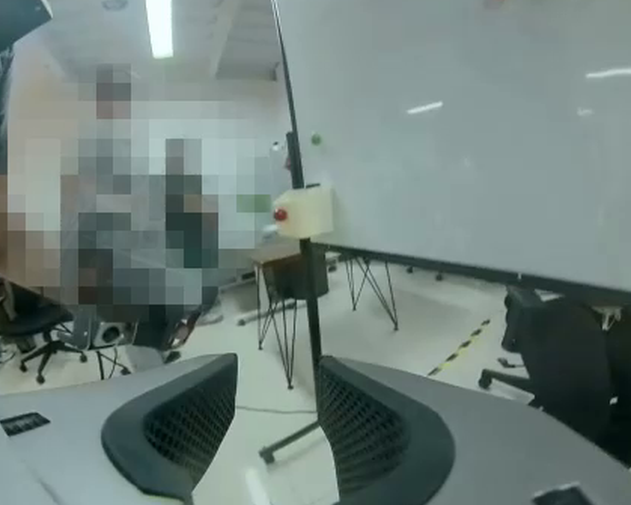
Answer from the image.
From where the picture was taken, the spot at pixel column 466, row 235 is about 13.9 inches away.
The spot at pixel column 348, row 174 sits 20.8 inches from the camera.
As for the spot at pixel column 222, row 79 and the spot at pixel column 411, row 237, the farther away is the spot at pixel column 222, row 79.
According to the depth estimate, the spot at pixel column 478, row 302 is 77.6 inches from the camera.
